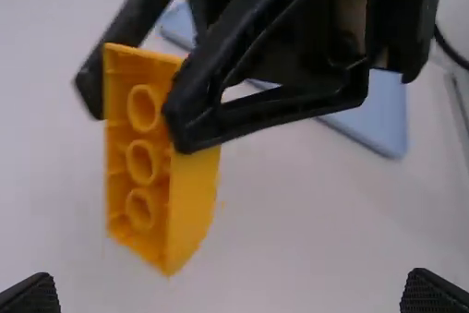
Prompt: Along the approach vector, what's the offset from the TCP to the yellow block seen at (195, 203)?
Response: Roughly 0.4 inches.

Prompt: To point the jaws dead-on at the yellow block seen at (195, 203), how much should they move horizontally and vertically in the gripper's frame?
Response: 0.4 inches to the left, 0.8 inches up.

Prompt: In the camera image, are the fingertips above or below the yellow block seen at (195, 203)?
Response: Below.

